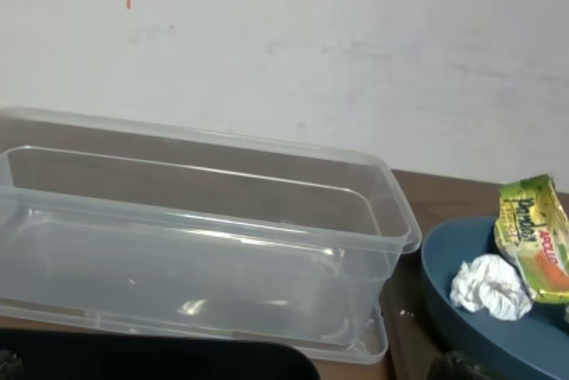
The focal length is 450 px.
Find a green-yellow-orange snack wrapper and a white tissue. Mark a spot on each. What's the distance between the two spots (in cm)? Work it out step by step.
Green-yellow-orange snack wrapper: pixel (537, 242), depth ≈ 37.9 cm
White tissue: pixel (489, 286), depth ≈ 35.4 cm
Difference across the image ≈ 6.5 cm
Depth difference = 37.9 - 35.4 = 2.5 cm
Distance = √(difference across the image² + depth difference²) = √(6.5² + 2.5²) = 7.0 cm
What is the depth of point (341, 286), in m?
0.290
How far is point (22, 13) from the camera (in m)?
0.566
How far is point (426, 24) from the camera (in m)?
0.518
